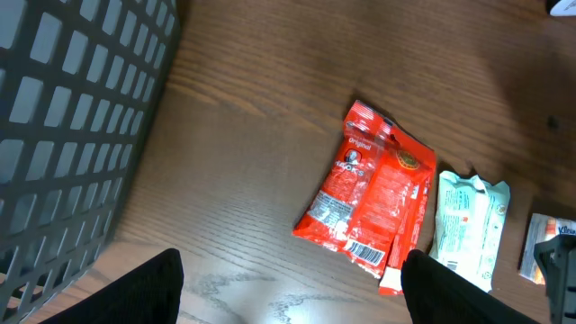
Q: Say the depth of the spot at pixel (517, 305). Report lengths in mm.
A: The spot at pixel (517, 305) sits about 341 millimetres away.
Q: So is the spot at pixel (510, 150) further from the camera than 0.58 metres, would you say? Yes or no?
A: No.
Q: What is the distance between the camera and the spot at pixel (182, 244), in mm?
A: The depth is 348 millimetres.
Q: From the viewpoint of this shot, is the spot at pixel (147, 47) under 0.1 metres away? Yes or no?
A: No.
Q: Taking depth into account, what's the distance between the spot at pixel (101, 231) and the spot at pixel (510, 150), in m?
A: Just about 0.465 metres.
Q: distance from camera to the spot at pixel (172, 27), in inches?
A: Estimated at 12.1 inches.
